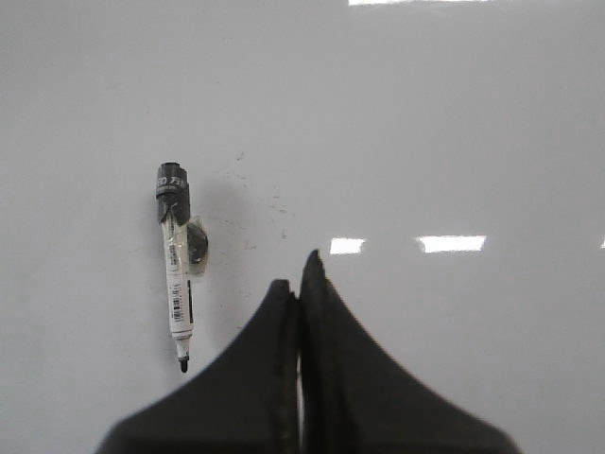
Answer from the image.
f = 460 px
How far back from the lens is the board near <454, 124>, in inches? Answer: 13.8 in
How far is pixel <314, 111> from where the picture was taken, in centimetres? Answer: 35.2 cm
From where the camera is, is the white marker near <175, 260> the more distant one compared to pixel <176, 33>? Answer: no
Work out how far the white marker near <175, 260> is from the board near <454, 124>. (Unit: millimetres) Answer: 226 mm
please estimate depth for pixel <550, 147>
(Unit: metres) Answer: 0.348 m
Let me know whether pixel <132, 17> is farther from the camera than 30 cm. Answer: yes
